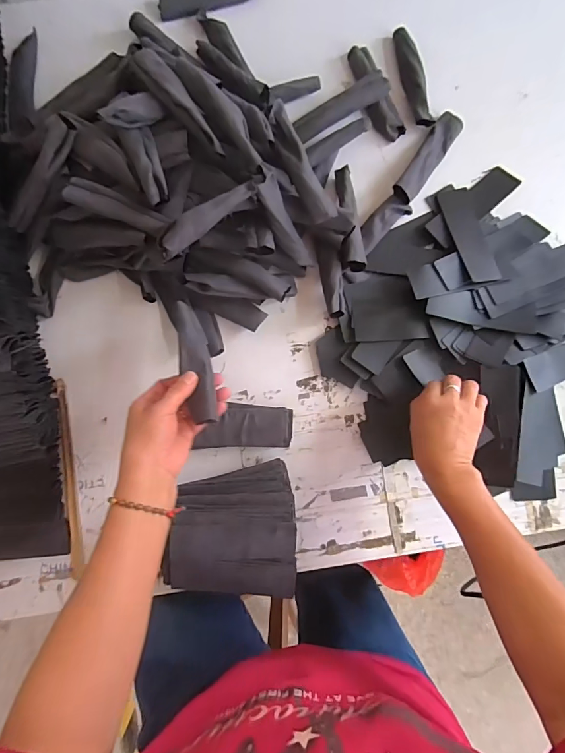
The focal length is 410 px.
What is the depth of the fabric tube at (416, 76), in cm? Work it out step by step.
Edges: (402, 26), (423, 125)
Actual size ≈ 14.5 cm
Size in the image = √((423 - 402)² + (125 - 26)²) = 101 px
Distance = focal length × actual size / size in the image = 410 × 14.5 / 101 = 58.9 cm
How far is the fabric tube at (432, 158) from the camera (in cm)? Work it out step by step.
Edges: (455, 115), (400, 198)
Actual size ≈ 14.1 cm
Size in the image = √((455 - 400)² + (198 - 115)²) = 100 px
Distance = focal length × actual size / size in the image = 410 × 14.1 / 100 = 57.8 cm
